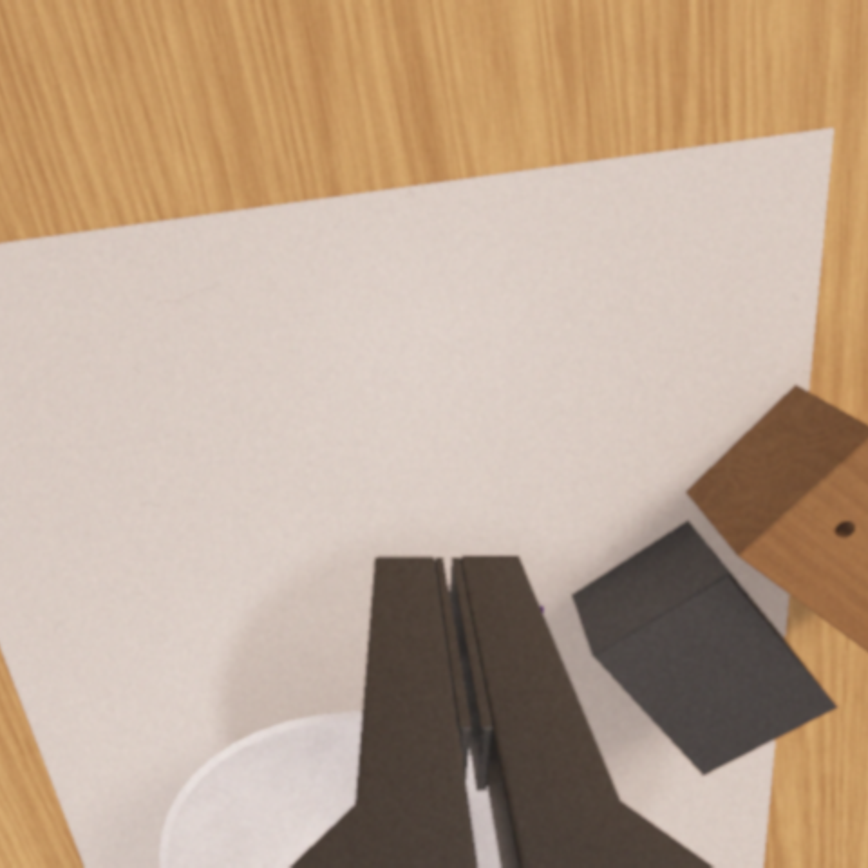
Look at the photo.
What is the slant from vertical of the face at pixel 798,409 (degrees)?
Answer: 0
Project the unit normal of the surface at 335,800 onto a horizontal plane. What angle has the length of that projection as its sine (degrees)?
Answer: 0
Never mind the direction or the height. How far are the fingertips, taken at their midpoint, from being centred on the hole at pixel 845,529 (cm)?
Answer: 12
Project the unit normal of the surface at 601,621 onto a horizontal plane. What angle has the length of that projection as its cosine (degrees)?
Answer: 0
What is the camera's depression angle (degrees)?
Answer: 69
